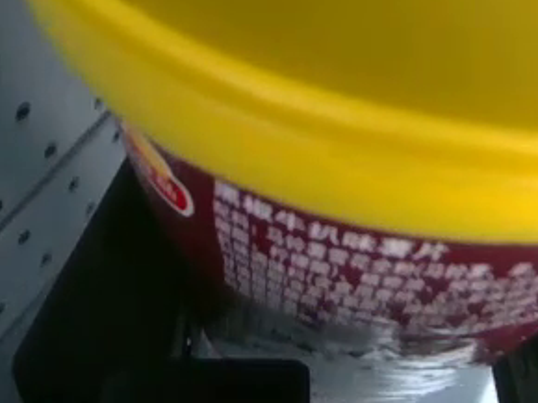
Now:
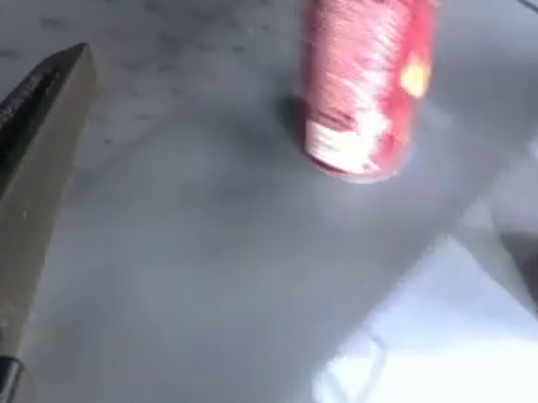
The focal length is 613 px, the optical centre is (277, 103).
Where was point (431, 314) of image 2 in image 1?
out of view
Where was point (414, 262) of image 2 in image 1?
out of view
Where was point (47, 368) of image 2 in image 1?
out of view
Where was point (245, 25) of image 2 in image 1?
[83, 153]
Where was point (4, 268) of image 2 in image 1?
on the gripper
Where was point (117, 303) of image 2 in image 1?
out of view
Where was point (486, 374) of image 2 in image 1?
out of view
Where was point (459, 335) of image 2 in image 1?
out of view
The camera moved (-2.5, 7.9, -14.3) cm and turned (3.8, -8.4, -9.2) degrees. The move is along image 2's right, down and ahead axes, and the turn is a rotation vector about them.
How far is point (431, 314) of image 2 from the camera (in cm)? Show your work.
Same point in image 1: out of view, so can't triangulate
Depth ≈ 30.8 cm
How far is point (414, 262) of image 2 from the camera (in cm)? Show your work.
Same point in image 1: out of view, so can't triangulate
Depth ≈ 32.4 cm
